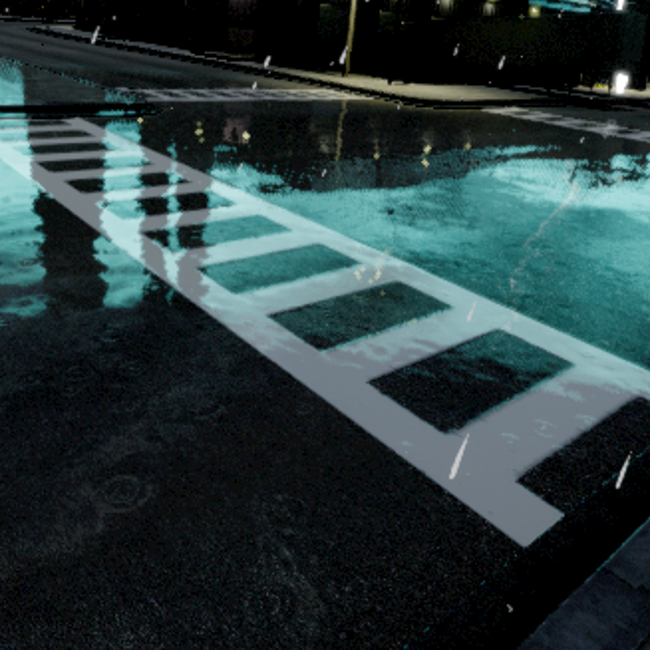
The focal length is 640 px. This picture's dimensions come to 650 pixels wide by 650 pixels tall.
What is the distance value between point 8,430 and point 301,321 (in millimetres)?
2742

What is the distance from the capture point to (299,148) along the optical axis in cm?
1413

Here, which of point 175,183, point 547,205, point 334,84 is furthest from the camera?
point 334,84

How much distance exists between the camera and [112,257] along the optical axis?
7.27m

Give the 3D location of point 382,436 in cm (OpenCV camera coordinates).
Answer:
(41, 75, 477)

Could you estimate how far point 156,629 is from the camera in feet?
10.8

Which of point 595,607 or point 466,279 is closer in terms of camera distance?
point 595,607

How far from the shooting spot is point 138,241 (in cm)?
780

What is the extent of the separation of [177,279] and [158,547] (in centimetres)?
368

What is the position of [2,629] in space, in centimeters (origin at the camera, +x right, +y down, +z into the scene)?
(-148, 135, 320)

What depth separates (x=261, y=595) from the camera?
138 inches

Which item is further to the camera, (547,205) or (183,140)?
(183,140)

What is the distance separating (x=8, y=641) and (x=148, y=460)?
1307 millimetres

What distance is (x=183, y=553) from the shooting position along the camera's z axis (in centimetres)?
368

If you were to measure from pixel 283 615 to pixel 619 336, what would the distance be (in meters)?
4.73

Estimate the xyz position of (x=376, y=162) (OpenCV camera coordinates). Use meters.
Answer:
(1.12, -3.62, 13.49)

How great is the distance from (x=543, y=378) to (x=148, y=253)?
4.56 metres

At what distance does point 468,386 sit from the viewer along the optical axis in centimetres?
549

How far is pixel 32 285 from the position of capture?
21.1 feet

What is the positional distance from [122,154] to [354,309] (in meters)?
7.56

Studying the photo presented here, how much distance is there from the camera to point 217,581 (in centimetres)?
355

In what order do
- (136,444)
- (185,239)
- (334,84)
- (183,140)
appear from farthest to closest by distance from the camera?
(334,84)
(183,140)
(185,239)
(136,444)

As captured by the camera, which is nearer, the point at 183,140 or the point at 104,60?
the point at 183,140
